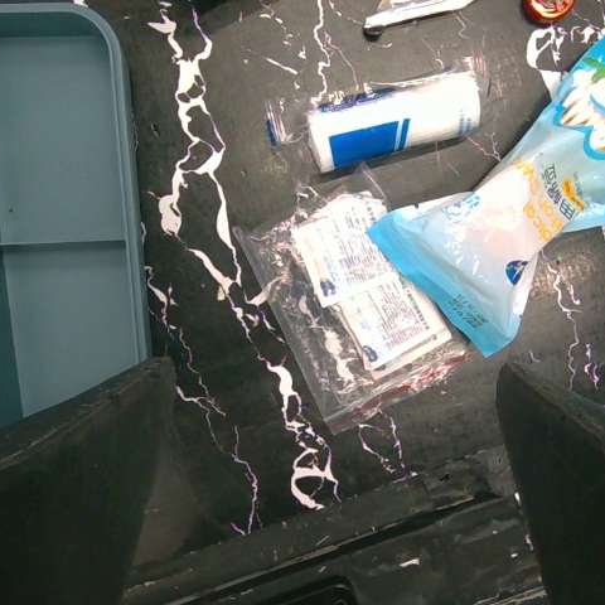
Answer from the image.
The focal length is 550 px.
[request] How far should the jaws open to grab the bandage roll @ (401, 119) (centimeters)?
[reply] 2.7 centimeters
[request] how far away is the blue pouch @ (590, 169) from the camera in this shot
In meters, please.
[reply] 0.277 meters
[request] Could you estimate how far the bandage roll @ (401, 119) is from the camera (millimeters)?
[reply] 259 millimeters
